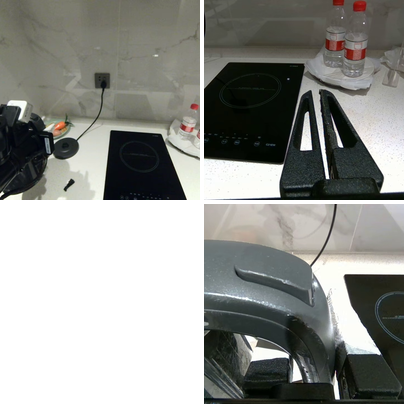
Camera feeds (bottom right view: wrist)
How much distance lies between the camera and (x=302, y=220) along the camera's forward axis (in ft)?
1.73

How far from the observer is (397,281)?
602 millimetres

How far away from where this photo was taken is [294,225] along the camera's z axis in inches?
21.19

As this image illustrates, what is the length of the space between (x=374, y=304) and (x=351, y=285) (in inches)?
3.63

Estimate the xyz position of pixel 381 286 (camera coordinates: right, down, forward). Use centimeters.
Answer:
(24.4, -5.7, 58.5)

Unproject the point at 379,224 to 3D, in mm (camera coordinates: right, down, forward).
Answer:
(224, -239, 553)

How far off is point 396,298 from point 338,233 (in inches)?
10.44

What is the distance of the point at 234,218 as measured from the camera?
1.663 ft

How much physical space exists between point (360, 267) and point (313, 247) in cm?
18.1

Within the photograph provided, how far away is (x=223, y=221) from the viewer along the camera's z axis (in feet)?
1.67

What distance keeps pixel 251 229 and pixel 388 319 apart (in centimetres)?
47.3

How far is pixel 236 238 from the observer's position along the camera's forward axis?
0.56 m

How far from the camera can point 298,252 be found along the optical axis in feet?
2.00

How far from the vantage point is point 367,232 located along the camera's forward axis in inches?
22.50

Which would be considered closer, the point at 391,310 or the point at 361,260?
the point at 391,310

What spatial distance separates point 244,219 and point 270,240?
3.83 inches

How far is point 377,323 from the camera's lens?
0.49 meters

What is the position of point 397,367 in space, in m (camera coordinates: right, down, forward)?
(0.212, 0.146, 0.418)

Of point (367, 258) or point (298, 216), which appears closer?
point (298, 216)

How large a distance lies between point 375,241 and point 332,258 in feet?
0.48
